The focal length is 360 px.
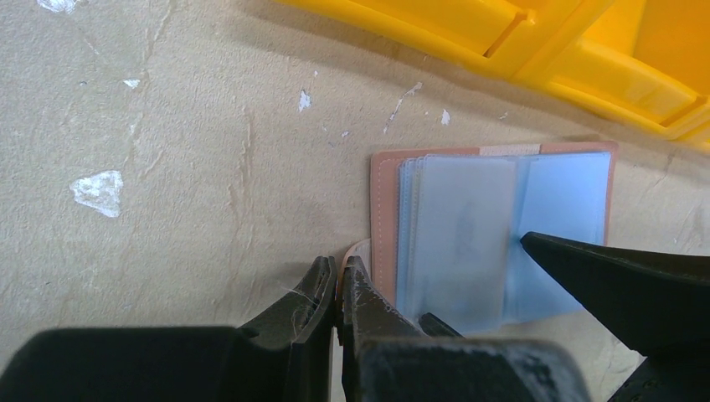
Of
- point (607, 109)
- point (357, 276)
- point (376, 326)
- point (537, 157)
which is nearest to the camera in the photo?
point (376, 326)

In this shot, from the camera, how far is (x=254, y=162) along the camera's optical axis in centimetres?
15.0

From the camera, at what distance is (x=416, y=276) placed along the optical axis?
0.592ft

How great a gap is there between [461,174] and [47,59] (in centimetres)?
17.0

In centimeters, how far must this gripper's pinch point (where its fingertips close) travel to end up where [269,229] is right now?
3.6

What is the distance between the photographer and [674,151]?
0.248m

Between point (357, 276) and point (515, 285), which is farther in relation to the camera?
point (515, 285)

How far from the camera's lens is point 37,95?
0.121 meters

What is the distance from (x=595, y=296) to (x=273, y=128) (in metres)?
0.171

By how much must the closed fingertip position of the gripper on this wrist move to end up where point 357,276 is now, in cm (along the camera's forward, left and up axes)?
(-3.4, -0.7, 0.2)

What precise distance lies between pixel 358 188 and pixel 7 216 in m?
0.129

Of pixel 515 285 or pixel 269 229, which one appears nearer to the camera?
pixel 269 229

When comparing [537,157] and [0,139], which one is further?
[537,157]

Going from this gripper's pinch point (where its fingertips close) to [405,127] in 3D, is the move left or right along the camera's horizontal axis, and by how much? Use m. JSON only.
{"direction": "right", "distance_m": 0.029}

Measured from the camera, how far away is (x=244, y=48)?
0.141 meters

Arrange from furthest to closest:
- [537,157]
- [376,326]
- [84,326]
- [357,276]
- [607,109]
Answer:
[537,157], [607,109], [84,326], [357,276], [376,326]

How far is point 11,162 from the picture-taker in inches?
4.76

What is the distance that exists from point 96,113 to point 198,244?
5.9 cm

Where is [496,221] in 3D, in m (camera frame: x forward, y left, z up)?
(0.191, -0.072, -0.009)

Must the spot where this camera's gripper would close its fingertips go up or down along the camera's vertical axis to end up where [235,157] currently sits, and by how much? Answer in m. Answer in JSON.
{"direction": "up", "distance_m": 0.044}

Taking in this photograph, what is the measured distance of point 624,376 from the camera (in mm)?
269

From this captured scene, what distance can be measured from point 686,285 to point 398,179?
4.70 inches

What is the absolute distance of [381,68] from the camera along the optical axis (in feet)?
0.535

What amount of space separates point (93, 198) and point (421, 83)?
5.70 inches

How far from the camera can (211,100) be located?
0.459 ft

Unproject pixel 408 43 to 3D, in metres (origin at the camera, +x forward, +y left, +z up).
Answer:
(0.138, -0.018, 0.062)

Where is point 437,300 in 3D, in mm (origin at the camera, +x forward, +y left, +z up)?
(186, -40, -50)
